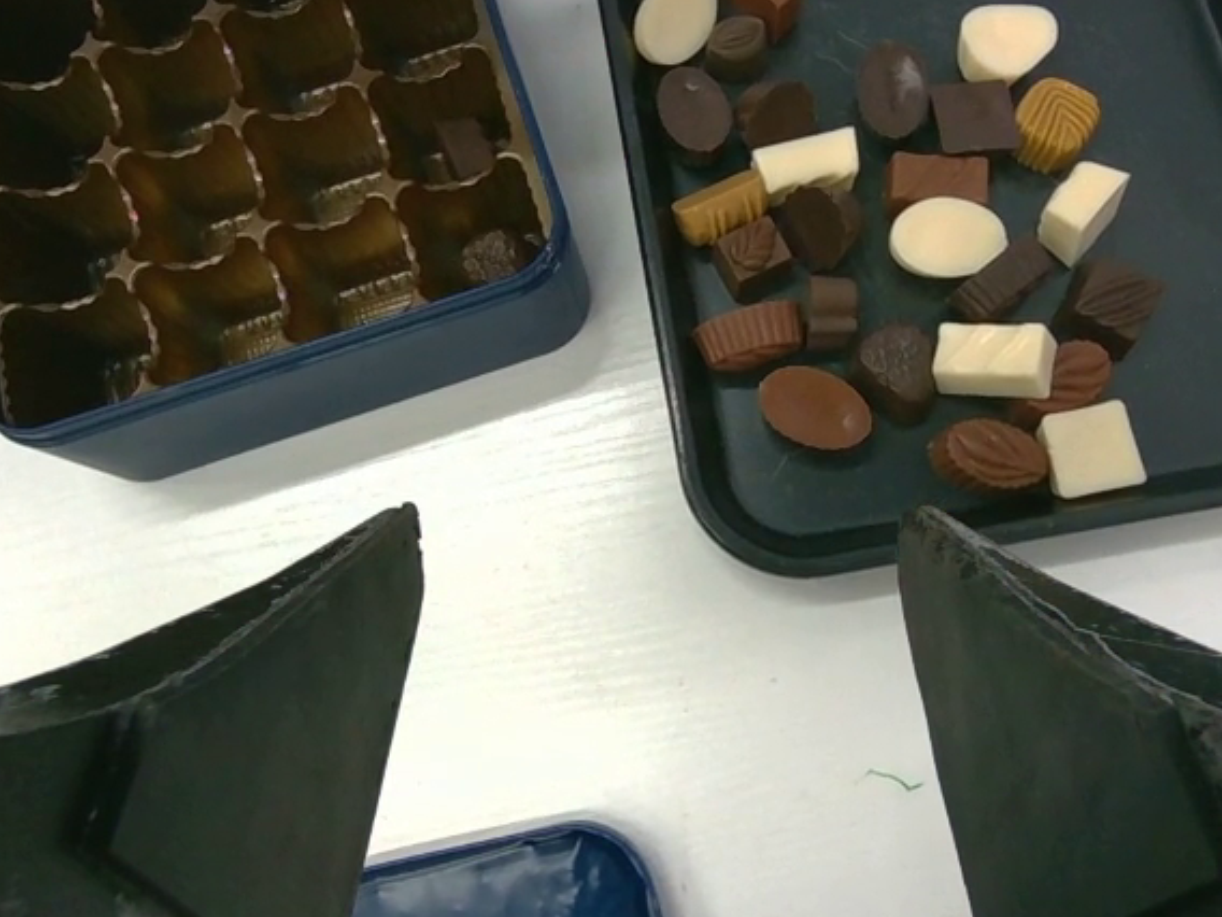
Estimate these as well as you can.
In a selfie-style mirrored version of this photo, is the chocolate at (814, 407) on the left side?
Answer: yes
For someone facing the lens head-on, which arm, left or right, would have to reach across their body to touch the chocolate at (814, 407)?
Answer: right
